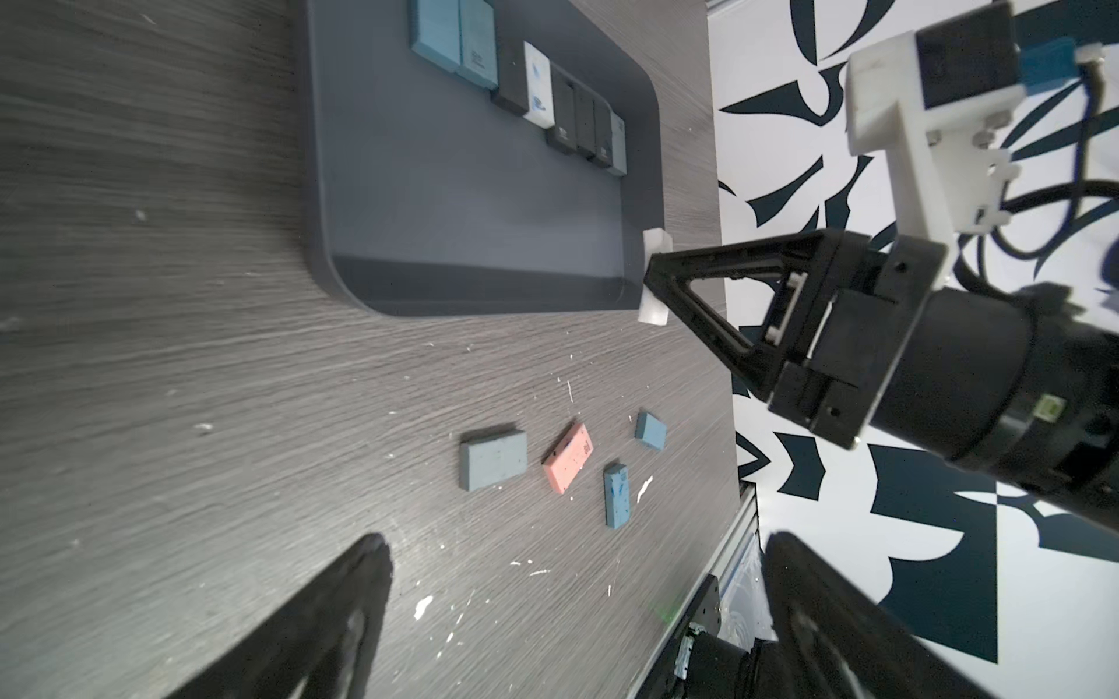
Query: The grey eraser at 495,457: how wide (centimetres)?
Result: approximately 2.7 centimetres
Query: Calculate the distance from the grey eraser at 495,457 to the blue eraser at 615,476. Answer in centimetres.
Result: approximately 13.9 centimetres
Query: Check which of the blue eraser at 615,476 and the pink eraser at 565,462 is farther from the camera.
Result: the blue eraser
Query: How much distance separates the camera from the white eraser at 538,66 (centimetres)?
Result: approximately 26.4 centimetres
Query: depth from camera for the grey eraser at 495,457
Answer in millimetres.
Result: approximately 233 millimetres
